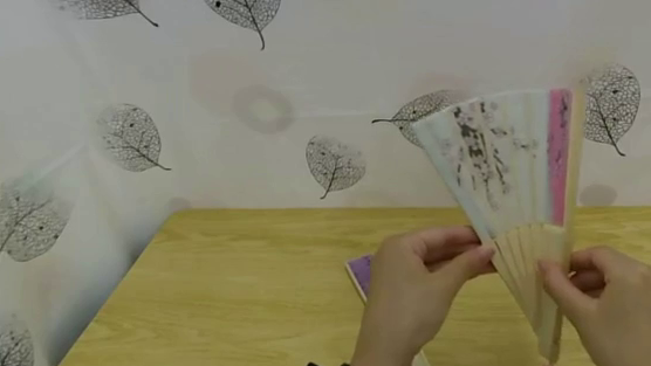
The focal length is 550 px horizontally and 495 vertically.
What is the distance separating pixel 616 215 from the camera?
65.1 cm

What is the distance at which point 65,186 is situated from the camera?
68.6 centimetres

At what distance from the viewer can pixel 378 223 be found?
72.7 cm

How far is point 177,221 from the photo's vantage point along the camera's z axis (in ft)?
2.65

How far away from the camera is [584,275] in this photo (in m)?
0.37

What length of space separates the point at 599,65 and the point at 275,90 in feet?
1.19

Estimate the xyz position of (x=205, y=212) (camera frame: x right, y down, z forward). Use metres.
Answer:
(-0.166, 0.044, 0.811)

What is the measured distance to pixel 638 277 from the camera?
0.31 meters

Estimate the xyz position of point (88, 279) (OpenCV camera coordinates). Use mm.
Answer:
(-289, 129, 735)

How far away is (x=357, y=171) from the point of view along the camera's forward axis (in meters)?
0.71

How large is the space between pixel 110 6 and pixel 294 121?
0.25 metres

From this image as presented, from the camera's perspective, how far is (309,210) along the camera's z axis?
30.32 inches

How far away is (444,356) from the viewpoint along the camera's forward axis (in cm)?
54.5

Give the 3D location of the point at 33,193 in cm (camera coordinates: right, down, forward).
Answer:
(-32.0, 1.0, 65.3)
